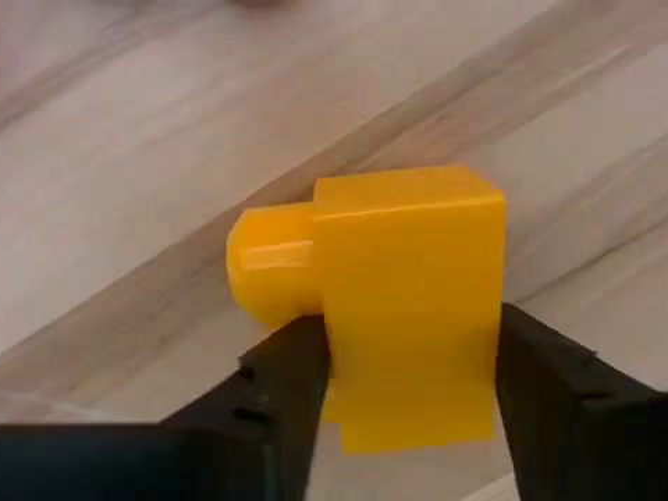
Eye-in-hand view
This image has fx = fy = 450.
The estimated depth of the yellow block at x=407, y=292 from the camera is 3.5 inches.
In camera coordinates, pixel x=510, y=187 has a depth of 4.3 inches.
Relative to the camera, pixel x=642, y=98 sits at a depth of 4.1 inches.
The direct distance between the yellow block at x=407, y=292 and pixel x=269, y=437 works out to 1.6 inches.
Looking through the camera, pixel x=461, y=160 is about 4.1 inches away.
